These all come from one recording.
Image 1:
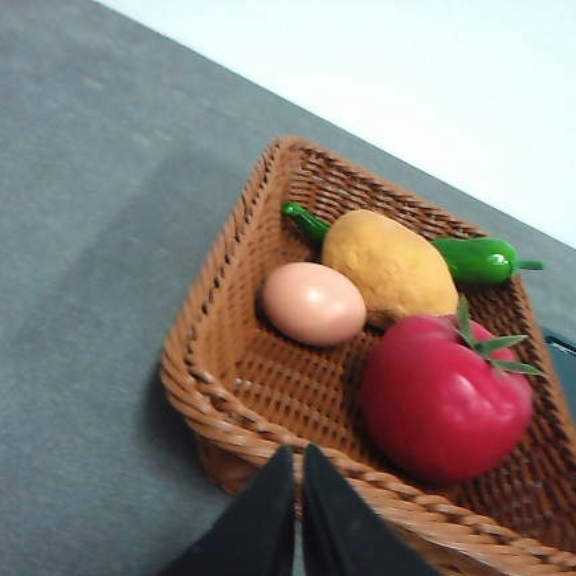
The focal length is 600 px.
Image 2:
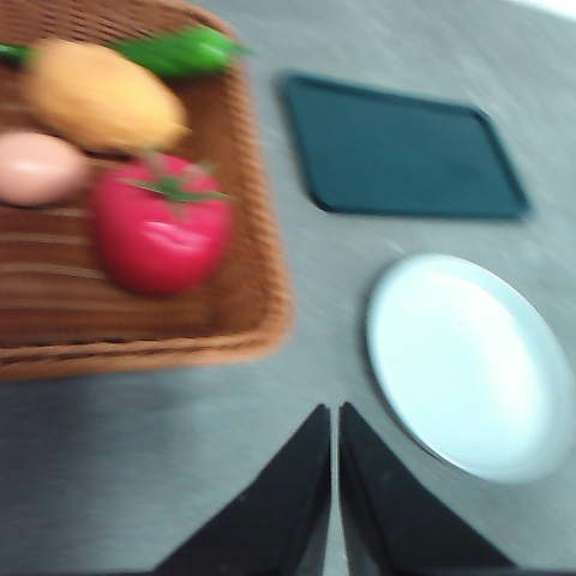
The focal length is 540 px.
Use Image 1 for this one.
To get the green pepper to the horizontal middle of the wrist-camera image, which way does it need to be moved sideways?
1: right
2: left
2
